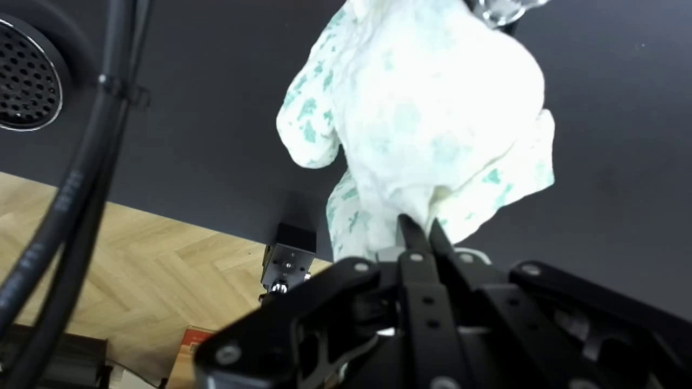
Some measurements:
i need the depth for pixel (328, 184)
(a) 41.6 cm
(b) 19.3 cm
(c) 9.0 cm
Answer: a
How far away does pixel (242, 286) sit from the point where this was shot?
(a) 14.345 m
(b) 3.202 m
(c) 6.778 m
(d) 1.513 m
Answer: d
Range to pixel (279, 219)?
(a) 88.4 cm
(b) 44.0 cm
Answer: b
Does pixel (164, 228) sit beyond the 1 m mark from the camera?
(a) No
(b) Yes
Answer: b
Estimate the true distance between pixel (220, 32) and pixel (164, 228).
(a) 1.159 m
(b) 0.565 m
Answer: a
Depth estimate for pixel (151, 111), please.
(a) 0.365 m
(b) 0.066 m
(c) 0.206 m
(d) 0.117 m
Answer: a
